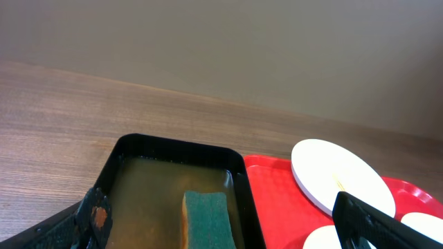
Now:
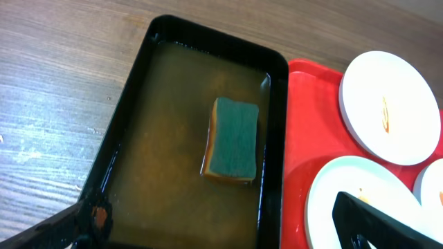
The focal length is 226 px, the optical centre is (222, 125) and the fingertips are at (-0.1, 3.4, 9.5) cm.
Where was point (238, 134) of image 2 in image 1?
[211, 221]
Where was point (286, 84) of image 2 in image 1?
[246, 175]
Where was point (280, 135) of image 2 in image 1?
[253, 215]
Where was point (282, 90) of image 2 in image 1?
[244, 180]
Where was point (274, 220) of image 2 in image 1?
out of view
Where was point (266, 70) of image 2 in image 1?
[226, 167]
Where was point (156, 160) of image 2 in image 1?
out of view
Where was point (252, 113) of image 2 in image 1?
[220, 200]
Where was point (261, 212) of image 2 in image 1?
out of view
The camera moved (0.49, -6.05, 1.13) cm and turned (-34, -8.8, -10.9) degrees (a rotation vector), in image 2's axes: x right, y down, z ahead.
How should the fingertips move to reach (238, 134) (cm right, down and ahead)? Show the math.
In image 1: (211, 221)
Lens distortion: small
With the camera's turn undone = (211, 221) rotated by (34, 8.8, 10.9) degrees = (242, 81)
Disparity in y = 81 − 134 = -53 px
Pixels from centre = 81 − 125 = -44 px
Depth = (focal length × move down − pixels from centre × move ahead) ÷ disparity = (226 × (-6.05) − (-44) × 1.13) ÷ (-53) = (-1367.3 − (-49.72)) ÷ (-53) = -1317.58 ÷ (-53) = 24.9 cm
Right of the camera = (x − centre x) × depth ÷ focal length = (238 − 222) × 24.9 ÷ 226 = 1.8 cm
Down from the camera = (y − centre y) × depth ÷ focal length = (134 − 125) × 24.9 ÷ 226 = 1.0 cm
From the fingertips = (right, down, depth) − fingertips = (1.8, 1.0, 24.9) − (-0.1, 3.4, 9.5) = (1.9, -2.4, 15.4) cm
Would the fingertips close on that exact spot? no
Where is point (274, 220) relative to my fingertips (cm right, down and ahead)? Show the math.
In image 1: out of view, so can't triangulate
Estimated depth ≈ 23.4 cm
Right of the camera ≈ 5.4 cm
Down from the camera ≈ 10.0 cm
From the fingertips = (right, down, depth) − fingertips = (5.4, 10.0, 23.4) − (-0.1, 3.4, 9.5) = (5.5, 6.6, 13.9) cm
Would the fingertips close on that exact spot? no
